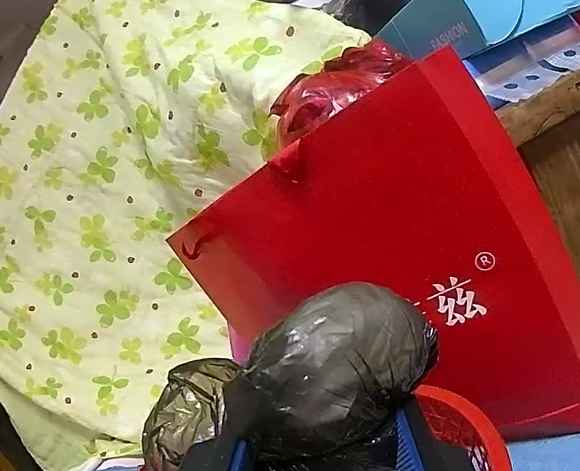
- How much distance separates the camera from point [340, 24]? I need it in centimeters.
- about 66.8 cm
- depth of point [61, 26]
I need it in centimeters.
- about 119.4 cm
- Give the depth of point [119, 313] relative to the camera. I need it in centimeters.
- about 115.4 cm
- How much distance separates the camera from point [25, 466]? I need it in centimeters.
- about 107.1 cm
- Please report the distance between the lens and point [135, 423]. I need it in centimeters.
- about 98.8 cm
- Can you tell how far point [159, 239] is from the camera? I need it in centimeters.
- about 117.2 cm
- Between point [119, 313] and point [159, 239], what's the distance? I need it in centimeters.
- about 23.0 cm
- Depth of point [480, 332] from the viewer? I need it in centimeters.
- about 29.7 cm
